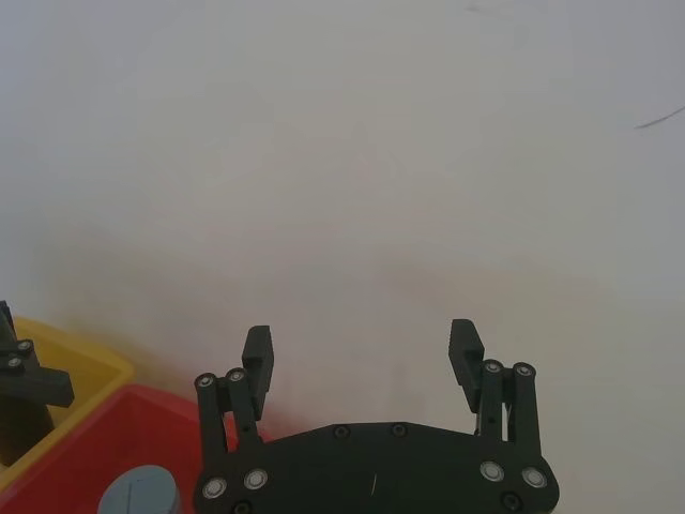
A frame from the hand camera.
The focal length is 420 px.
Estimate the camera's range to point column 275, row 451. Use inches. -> 4.3 inches from the camera.
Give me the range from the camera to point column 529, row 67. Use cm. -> Maybe 18.6 centimeters.
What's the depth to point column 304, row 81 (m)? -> Estimated at 0.234 meters.
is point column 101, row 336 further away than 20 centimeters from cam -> yes
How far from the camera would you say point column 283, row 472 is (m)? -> The depth is 0.102 meters.
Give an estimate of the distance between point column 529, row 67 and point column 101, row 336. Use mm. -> Around 478 millimeters, point to point.
